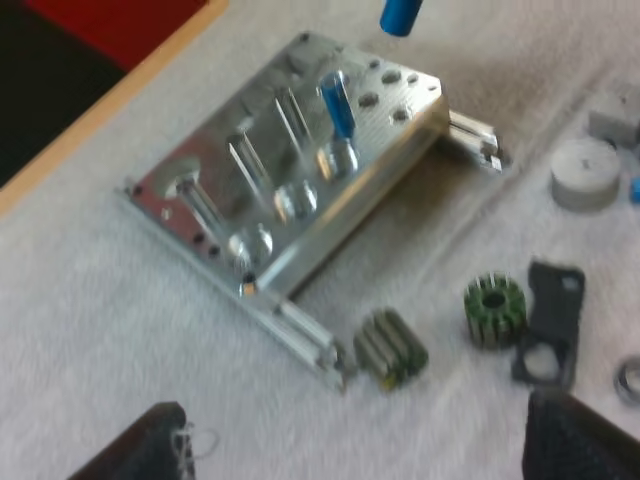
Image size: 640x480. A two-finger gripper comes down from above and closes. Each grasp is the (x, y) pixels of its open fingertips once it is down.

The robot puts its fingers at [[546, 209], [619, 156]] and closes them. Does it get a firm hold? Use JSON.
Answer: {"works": true}

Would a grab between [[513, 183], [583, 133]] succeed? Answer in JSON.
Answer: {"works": false, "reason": "slips"}

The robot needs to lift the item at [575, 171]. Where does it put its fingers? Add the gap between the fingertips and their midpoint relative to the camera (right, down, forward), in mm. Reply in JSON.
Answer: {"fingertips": [[536, 182], [633, 183]], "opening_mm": 70, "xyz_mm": [197, -54, 482]}

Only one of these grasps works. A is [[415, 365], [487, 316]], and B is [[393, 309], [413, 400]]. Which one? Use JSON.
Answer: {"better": "B", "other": "finger_hits_object"}

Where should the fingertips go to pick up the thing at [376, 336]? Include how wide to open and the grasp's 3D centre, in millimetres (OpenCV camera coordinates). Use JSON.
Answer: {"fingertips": [[355, 379], [427, 331]], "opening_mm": 63, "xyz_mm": [43, 76, 444]}

